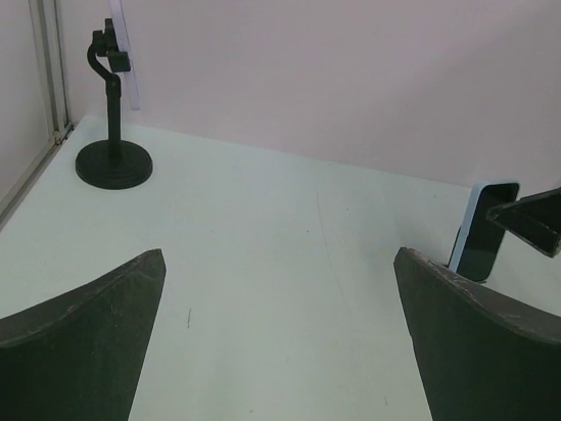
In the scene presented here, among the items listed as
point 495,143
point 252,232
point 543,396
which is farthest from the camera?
point 495,143

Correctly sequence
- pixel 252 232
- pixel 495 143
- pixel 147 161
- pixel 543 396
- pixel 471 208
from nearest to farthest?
pixel 543 396 < pixel 471 208 < pixel 252 232 < pixel 147 161 < pixel 495 143

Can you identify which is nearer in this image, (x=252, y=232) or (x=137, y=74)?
(x=252, y=232)

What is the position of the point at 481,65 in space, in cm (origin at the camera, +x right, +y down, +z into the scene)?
(34.4, -24.7, 66.8)

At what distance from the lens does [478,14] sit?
2.011 ft

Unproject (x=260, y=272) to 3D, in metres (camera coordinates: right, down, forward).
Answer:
(-0.028, 0.083, 0.541)

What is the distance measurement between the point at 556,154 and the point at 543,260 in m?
0.233

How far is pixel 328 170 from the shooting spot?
2.507 ft

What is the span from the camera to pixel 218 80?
674mm

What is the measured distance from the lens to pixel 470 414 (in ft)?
0.297

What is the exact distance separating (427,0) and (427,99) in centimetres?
16.9

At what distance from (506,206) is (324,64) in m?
0.376

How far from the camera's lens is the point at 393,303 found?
0.554 meters

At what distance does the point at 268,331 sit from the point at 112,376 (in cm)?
38.4

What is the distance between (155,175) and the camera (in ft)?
2.090

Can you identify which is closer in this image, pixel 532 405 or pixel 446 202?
pixel 532 405

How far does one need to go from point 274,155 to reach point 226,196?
6.35 inches

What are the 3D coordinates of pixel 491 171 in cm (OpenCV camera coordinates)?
(43.6, -8.2, 81.7)

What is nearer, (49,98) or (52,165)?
(52,165)

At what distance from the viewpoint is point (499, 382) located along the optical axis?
7.8 cm

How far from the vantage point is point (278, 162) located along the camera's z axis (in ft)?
2.435

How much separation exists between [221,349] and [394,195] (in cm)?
45.4

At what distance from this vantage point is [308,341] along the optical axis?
1.576 ft
